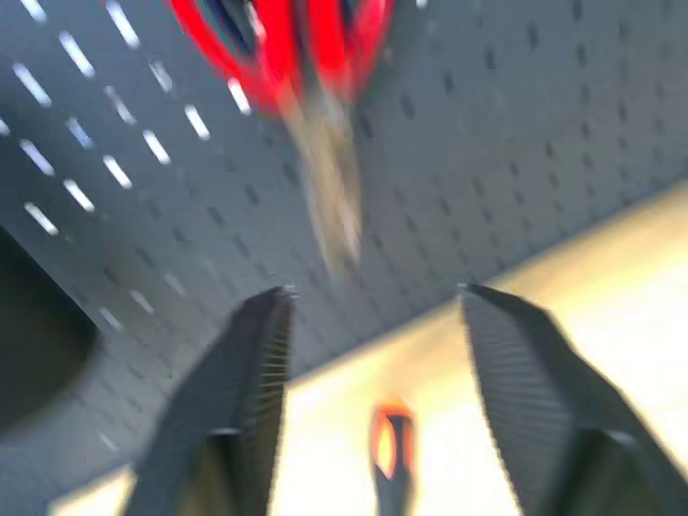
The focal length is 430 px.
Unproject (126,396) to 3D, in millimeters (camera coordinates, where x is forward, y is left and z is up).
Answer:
(318, 166, -104)

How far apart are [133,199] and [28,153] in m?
0.048

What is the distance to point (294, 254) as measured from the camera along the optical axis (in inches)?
10.39

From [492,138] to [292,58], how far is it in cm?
12.9

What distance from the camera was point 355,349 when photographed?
0.331 meters

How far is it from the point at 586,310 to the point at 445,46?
182mm

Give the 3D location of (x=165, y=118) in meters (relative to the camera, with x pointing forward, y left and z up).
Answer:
(0.197, 0.084, 0.066)

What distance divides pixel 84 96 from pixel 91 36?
0.086 feet

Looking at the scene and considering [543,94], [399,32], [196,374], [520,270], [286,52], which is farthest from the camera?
[520,270]

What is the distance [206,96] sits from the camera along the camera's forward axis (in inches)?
7.68

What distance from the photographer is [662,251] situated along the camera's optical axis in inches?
10.63

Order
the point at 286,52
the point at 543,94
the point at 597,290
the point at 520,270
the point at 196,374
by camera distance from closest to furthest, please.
the point at 196,374 → the point at 286,52 → the point at 543,94 → the point at 597,290 → the point at 520,270

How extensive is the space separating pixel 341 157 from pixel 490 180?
11.2cm

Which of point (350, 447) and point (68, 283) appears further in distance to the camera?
point (350, 447)

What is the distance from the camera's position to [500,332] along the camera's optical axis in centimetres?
8.4

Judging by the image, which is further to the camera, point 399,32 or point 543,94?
point 543,94

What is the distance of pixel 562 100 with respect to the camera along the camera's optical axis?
23.4 centimetres

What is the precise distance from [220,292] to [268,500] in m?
0.207

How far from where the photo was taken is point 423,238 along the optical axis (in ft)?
0.908

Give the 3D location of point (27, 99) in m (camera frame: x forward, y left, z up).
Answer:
(0.181, 0.137, 0.070)

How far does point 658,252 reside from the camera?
0.889 feet

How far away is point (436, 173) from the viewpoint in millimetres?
247

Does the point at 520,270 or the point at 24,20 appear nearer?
the point at 24,20
